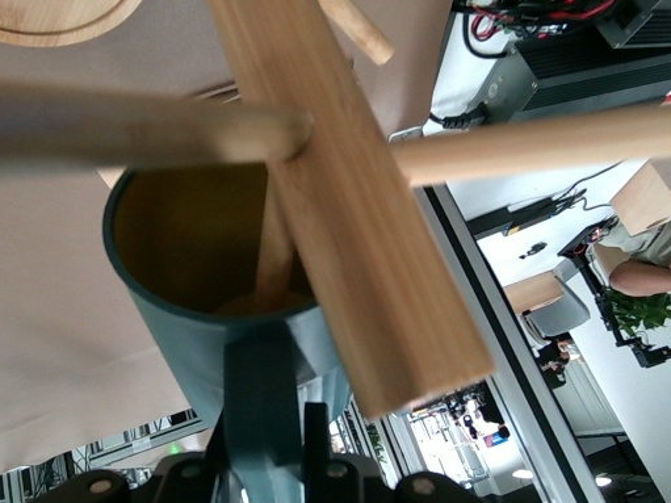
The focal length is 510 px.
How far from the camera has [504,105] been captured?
55.0 centimetres

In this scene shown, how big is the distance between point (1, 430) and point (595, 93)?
50.19 inches

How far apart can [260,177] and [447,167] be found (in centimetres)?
9.0

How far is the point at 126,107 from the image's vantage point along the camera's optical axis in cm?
6.3

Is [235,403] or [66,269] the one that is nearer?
[235,403]

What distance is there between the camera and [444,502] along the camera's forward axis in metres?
0.105

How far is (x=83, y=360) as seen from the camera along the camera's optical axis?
0.871 m

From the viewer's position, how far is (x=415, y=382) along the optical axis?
87 millimetres

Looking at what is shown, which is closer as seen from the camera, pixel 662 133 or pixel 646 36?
pixel 662 133

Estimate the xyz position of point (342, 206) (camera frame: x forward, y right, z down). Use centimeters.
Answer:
(9.4, 0.1, -0.8)

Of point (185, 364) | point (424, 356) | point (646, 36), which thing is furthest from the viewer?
point (646, 36)

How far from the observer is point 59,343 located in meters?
0.765

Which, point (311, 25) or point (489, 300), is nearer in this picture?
point (311, 25)

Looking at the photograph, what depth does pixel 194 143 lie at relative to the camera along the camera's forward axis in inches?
2.91

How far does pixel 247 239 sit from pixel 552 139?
126 millimetres

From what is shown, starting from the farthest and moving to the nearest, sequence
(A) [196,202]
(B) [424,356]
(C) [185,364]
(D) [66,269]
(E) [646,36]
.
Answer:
1. (D) [66,269]
2. (E) [646,36]
3. (A) [196,202]
4. (C) [185,364]
5. (B) [424,356]

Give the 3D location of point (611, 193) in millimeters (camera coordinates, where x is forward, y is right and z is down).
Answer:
(1140, 599, -126)

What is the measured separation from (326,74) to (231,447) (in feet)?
0.272

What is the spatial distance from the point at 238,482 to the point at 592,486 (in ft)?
1.393

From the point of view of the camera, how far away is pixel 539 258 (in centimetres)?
147.7

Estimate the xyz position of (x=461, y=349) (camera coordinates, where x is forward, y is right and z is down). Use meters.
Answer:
(0.086, 0.021, 0.016)

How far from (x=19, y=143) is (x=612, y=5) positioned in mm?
550

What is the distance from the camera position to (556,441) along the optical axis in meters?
0.460
